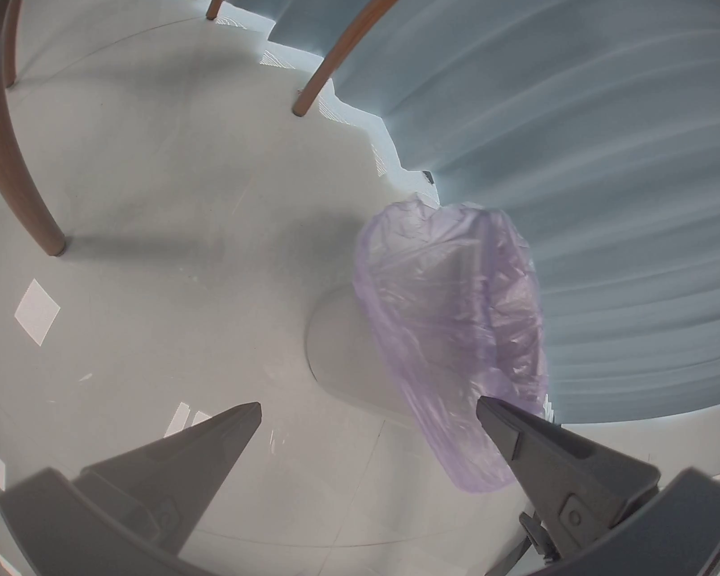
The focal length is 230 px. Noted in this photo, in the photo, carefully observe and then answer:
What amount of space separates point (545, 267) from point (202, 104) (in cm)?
92.3

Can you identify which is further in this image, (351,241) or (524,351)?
(351,241)

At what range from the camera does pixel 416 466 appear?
0.389 m

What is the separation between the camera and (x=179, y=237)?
0.224 metres

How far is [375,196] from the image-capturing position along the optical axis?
0.457m

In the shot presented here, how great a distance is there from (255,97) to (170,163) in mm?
203

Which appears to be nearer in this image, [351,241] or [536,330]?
[536,330]

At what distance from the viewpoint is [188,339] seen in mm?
215

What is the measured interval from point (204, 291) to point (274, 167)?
8.33 inches

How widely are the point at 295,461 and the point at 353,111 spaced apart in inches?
26.63

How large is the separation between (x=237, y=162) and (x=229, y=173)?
0.92 inches

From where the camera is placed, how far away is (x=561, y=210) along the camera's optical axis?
446 mm

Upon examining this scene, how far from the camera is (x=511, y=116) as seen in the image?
0.336 meters

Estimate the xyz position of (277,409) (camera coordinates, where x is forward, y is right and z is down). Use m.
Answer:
(0.260, -0.104, 0.152)

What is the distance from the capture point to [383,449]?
348 millimetres

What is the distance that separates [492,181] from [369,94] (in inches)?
13.15

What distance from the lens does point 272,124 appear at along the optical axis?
327 millimetres

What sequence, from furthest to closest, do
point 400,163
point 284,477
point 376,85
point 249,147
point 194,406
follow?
point 400,163 → point 376,85 → point 249,147 → point 284,477 → point 194,406

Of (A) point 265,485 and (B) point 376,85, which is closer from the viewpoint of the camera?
(A) point 265,485

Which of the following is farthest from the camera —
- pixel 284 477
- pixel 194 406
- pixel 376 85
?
pixel 376 85

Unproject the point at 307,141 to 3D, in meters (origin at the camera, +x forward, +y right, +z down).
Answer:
(0.369, -0.094, -0.262)

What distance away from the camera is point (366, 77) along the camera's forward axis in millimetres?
364

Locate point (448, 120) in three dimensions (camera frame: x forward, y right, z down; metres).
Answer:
(0.388, 0.176, -0.338)
